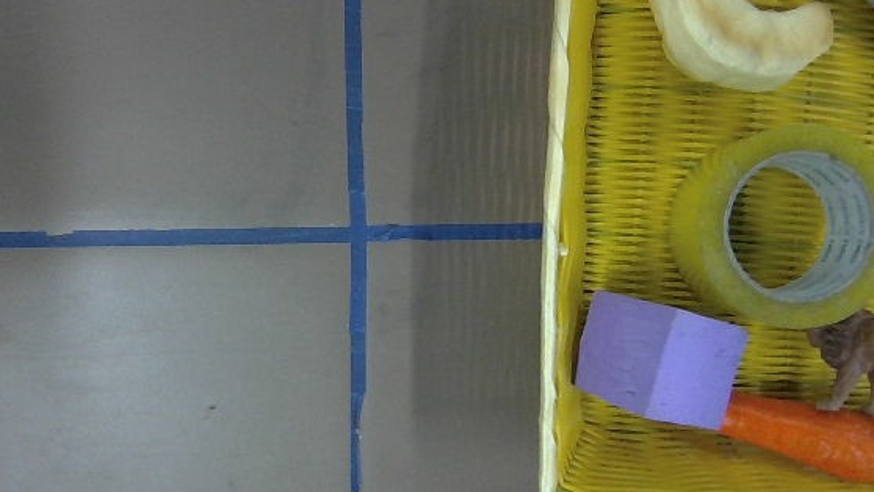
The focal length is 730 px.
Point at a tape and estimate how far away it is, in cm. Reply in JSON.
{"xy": [846, 174], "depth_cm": 39.5}
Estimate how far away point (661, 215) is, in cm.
44.5
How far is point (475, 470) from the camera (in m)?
0.472
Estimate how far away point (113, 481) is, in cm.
46.8
